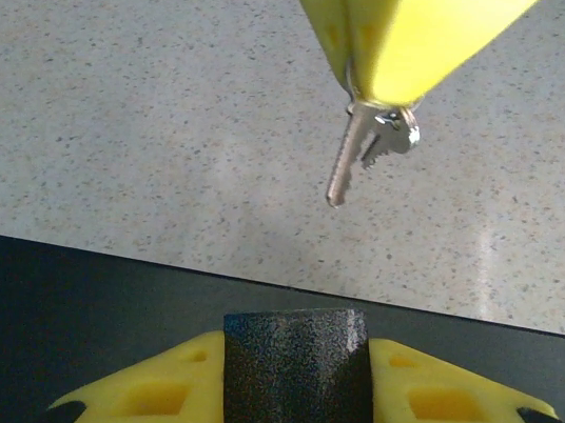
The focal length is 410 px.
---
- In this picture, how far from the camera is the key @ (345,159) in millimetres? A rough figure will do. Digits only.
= 90
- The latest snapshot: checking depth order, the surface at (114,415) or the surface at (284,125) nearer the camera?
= surface at (114,415)
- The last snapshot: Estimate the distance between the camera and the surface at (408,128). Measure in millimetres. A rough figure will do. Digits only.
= 103
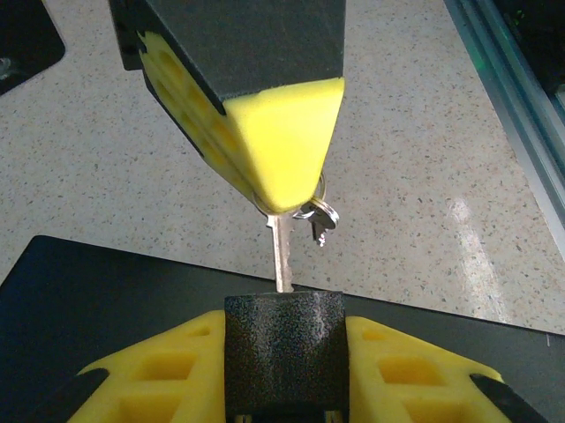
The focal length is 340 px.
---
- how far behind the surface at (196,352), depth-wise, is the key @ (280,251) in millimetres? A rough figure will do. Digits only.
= 31
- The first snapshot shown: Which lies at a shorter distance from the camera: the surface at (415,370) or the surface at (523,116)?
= surface at (415,370)
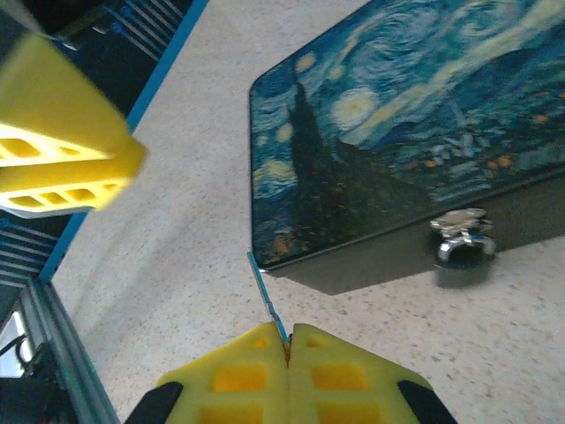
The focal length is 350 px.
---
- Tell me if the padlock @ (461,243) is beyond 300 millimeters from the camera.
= nope
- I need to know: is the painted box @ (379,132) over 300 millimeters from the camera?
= nope
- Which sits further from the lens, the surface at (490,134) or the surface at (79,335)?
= surface at (79,335)
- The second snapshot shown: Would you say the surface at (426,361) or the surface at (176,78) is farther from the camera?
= surface at (176,78)
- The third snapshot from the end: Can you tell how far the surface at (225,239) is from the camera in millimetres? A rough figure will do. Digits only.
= 290
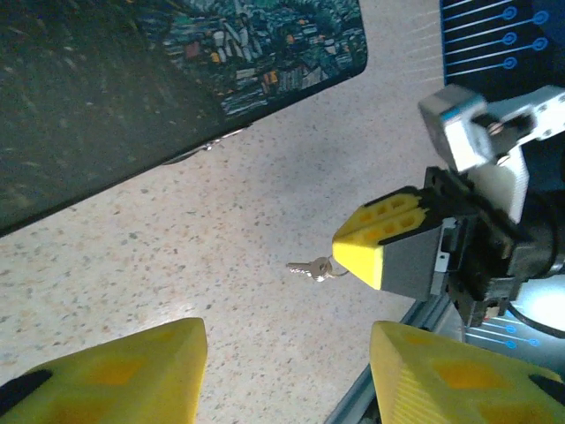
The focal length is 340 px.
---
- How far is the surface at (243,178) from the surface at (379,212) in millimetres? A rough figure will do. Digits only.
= 100
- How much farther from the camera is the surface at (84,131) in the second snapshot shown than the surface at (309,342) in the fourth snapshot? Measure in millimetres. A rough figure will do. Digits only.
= 65
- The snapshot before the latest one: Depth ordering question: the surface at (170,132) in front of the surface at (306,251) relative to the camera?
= nope
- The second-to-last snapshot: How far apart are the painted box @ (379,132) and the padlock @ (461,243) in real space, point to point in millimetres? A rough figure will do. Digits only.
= 75
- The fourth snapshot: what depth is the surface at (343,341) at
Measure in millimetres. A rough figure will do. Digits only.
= 371
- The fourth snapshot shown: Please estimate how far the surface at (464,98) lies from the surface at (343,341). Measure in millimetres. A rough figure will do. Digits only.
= 277
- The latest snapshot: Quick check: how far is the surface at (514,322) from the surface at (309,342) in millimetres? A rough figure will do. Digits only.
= 559
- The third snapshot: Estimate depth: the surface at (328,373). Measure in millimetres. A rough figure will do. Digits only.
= 71
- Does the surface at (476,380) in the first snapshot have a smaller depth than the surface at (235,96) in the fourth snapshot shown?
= yep
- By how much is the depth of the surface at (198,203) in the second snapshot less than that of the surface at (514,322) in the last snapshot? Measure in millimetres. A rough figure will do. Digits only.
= 336
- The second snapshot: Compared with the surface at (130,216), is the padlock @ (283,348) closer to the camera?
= yep
